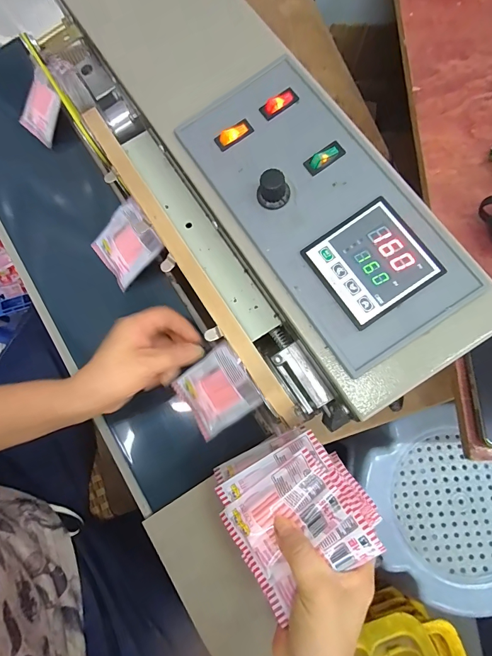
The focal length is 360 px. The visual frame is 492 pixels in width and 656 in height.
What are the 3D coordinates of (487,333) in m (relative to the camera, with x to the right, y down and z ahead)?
(0.163, 0.004, 0.240)

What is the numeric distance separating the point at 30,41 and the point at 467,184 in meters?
0.543

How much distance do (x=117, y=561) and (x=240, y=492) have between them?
235mm

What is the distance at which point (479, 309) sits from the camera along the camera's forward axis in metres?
0.240

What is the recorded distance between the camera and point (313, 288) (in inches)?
10.09

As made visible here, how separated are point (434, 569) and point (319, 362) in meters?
0.487

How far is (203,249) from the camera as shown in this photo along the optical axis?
1.013 feet

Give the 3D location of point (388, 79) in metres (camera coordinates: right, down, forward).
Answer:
(0.361, -0.629, 0.911)

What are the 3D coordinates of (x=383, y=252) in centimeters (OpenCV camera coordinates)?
(9.7, -5.3, 25.2)

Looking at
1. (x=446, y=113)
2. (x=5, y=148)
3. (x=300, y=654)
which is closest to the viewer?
(x=300, y=654)

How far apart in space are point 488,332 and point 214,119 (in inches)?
10.24

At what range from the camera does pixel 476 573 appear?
1.717 feet

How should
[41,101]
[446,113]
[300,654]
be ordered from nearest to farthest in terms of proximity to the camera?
[300,654], [41,101], [446,113]

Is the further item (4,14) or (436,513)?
(4,14)

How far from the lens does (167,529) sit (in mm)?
345

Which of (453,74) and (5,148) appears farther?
(5,148)

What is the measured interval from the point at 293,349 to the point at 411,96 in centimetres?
44.2

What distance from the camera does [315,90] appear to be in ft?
0.923

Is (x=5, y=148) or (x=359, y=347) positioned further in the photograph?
(x=5, y=148)

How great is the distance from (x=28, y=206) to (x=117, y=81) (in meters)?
0.630

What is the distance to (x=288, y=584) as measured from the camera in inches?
10.62

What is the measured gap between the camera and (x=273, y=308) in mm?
292

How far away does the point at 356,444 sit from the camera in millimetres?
624
